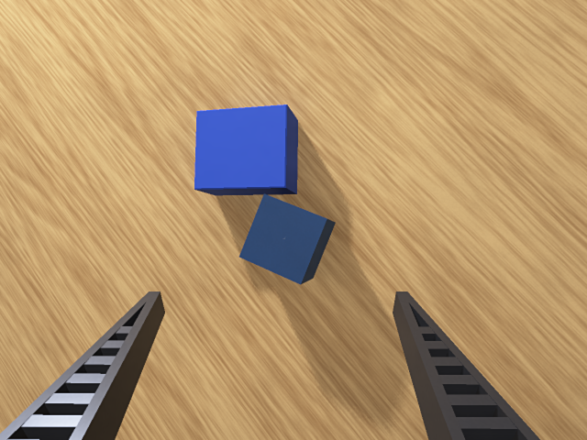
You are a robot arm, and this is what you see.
How far is the block at pixel [286, 239] from me, looking through this camera?

Roughly 15.3 cm.

Please tell me the depth of the spot at [22, 332] as seen from the camera.

I'd estimate 21.4 cm.

Roughly how far is the block at pixel [286, 239] from the spot at [44, 247] in the actual scene?

That's roughly 15.2 cm.

how far the spot at [22, 332] from the spot at [386, 116]

About 23.0 cm apart.

I'd like the distance from the camera to the spot at [44, 247].

21.4 cm.

How far off is the spot at [386, 116] from whoever took this picture?

17.5 cm.

What's the as-the-crow-flies distance from the spot at [267, 312] to the spot at [278, 67]?

Looks like 12.1 cm.

